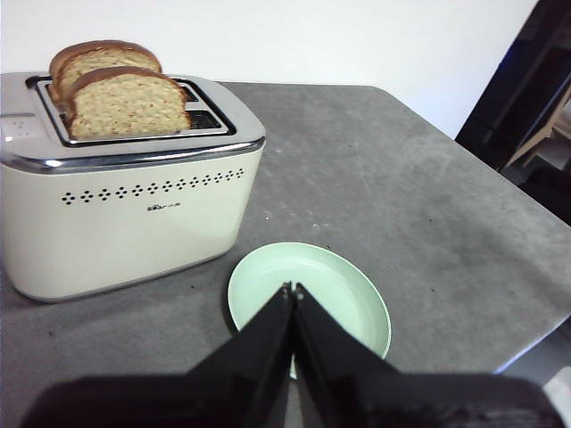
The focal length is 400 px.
1. Which of these is nearer to the robot's fingertips: the plate at (335, 289) or the toaster at (117, 215)?
The toaster
